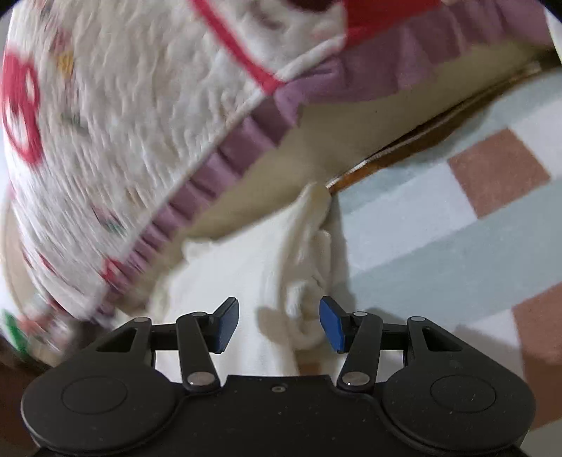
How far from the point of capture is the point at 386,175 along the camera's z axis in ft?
0.700

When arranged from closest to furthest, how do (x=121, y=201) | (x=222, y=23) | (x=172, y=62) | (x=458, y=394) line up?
(x=458, y=394) < (x=222, y=23) < (x=172, y=62) < (x=121, y=201)

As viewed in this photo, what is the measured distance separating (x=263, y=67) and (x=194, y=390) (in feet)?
0.620

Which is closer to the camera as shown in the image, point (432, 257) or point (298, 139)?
point (432, 257)

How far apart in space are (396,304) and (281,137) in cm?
19.0

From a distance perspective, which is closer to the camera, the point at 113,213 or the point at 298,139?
the point at 298,139

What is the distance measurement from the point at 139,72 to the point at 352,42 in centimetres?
20.1

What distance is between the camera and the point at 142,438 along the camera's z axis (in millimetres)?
34

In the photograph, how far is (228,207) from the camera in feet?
1.131

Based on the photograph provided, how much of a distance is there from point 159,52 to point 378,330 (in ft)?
0.889

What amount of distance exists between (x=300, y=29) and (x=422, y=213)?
0.501ft

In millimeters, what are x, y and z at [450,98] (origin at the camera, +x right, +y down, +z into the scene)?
(165, -137, 179)

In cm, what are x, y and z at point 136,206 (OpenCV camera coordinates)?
(-21.4, -5.7, 35.5)

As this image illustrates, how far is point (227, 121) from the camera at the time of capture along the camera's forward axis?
9.34 inches

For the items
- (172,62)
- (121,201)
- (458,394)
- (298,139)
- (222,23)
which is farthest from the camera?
(121,201)

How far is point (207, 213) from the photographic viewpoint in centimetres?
35.6

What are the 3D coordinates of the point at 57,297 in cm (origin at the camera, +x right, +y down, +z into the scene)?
(-89.2, 21.8, 77.1)

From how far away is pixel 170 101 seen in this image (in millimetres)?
222

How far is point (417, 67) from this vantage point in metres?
0.143

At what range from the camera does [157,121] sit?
9.50 inches

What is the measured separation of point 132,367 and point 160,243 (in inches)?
15.99

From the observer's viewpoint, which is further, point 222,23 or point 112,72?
point 112,72

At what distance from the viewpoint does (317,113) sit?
0.735ft
